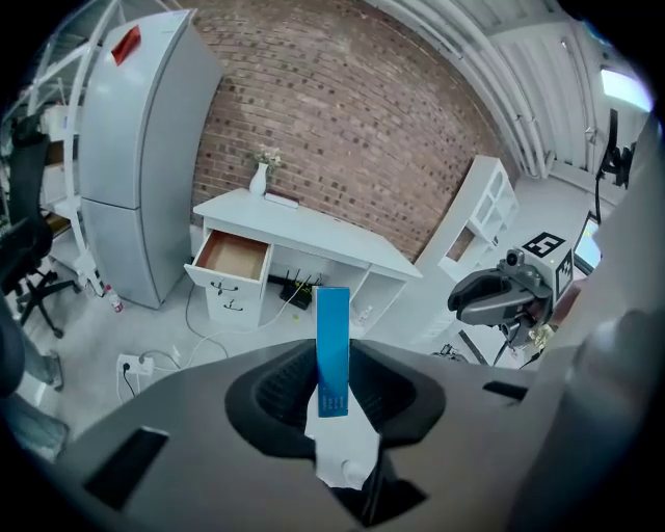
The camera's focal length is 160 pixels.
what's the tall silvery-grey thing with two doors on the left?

It's a fridge with an upper and a lower door.

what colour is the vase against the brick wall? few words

White

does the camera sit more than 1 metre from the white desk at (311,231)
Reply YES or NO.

NO

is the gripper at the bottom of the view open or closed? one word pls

Closed

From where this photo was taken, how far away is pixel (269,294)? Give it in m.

1.36

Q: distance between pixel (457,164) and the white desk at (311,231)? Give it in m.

1.71

